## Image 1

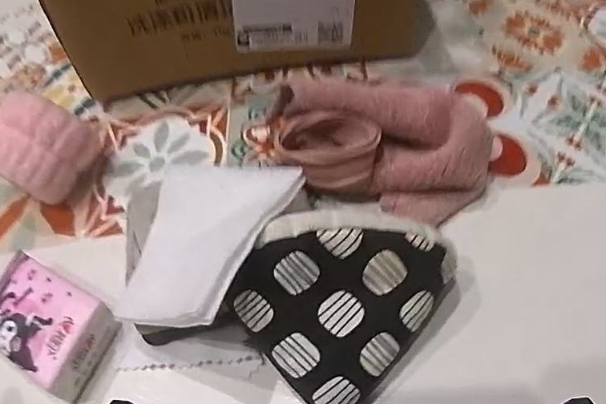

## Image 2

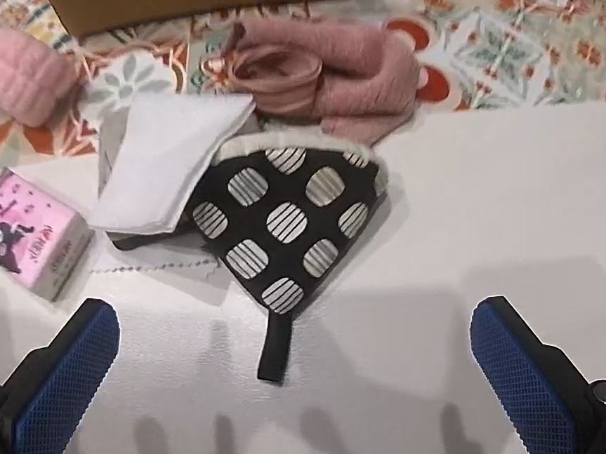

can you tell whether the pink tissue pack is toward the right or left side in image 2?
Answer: left
